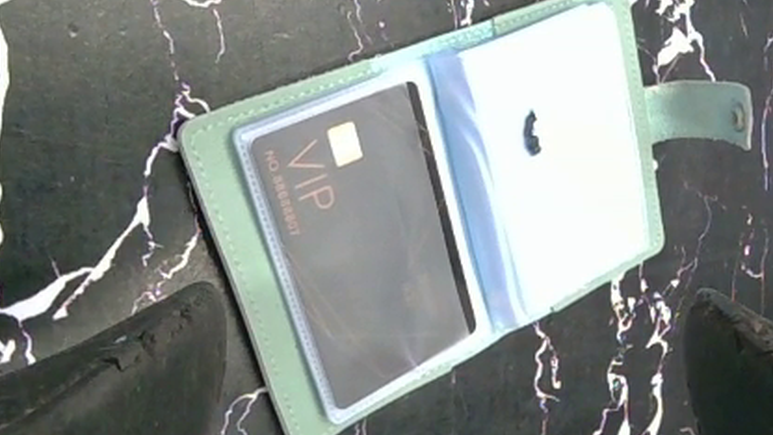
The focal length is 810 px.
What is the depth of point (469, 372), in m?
0.275
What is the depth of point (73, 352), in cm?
10.7
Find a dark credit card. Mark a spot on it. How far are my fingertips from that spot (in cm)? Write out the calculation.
Where the fingertips would meet: pixel (452, 302), depth ≈ 14.9 cm
Dark credit card: pixel (344, 162), depth ≈ 22.6 cm
Forward = object depth - fingertip depth = 22.6 - 14.9 = 7.7 cm
Right of the fingertips ≈ -3.1 cm
Down from the fingertips ≈ -3.0 cm
Straight-line distance = sqrt(forward^2 + right^2 + down^2) = sqrt(7.7^2 + (-3.1)^2 + (-3.0)^2) = 8.8 cm
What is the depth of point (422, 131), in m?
0.237
